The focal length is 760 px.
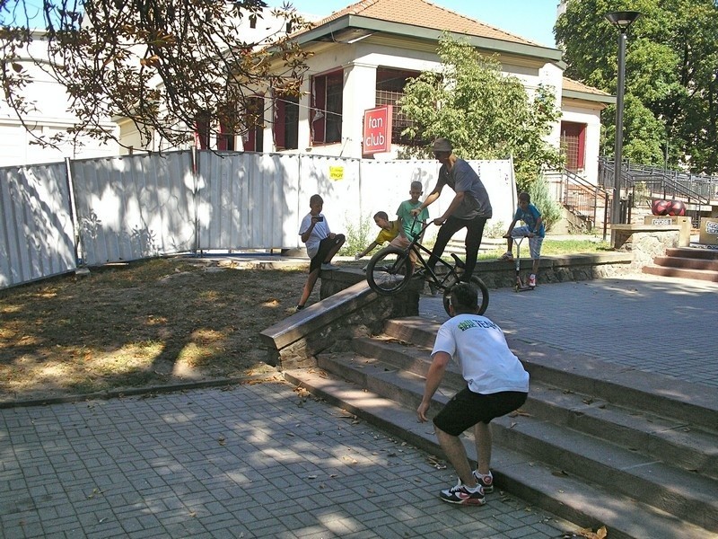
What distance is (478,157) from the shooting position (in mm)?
20594

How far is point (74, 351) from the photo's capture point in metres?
8.58

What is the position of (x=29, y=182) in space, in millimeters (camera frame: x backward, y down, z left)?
(-12258, -1393, 5305)

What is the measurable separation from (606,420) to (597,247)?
10030 mm

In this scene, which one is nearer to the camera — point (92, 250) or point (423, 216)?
point (423, 216)

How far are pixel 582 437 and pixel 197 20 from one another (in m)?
6.18

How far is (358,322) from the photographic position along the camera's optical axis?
344 inches

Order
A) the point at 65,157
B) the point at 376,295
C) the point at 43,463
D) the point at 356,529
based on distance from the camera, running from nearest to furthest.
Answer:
the point at 356,529 → the point at 43,463 → the point at 376,295 → the point at 65,157

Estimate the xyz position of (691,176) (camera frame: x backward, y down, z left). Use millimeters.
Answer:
(-33031, -4026, -14413)

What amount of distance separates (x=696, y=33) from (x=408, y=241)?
125 ft

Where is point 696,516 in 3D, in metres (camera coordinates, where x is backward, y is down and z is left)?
(-4.37, 1.42, -1.94)

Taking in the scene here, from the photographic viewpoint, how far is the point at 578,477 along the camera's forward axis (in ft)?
16.9

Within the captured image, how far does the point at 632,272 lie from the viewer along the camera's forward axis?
13.6 m

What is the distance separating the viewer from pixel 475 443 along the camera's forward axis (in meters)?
5.46

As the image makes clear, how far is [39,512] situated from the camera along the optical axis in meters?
4.82

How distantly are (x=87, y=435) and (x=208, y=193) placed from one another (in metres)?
8.81

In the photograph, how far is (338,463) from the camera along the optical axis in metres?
5.80

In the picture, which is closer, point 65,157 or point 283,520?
point 283,520

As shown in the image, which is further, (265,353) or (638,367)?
(265,353)

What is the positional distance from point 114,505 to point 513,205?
14847 millimetres

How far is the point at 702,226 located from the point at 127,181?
10.8m

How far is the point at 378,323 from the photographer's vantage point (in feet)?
29.0

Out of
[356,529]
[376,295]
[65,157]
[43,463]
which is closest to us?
[356,529]
